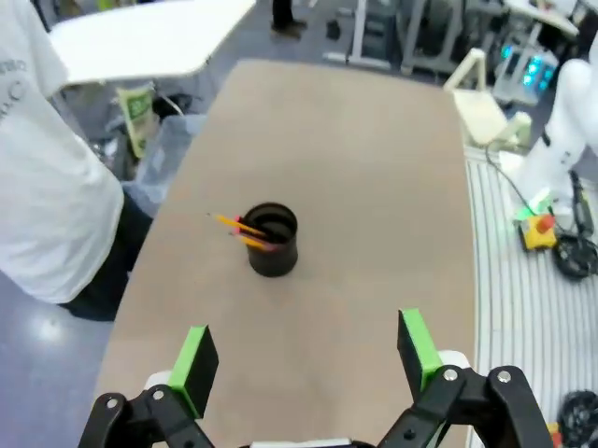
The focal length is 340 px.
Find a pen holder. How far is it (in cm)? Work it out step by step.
Position in the image: (273, 218)
Opposite edges: (266, 202), (279, 275)
Span in the image = √((279 − 266)² + (275 − 202)²) = 74 px
Actual span ≈ 11.8 cm
Depth = focal length × actual span / span in the image = 340 × 11.8 / 74 = 54.2 cm
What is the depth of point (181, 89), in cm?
224.2
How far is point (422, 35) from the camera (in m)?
2.158
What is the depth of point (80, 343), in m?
1.355
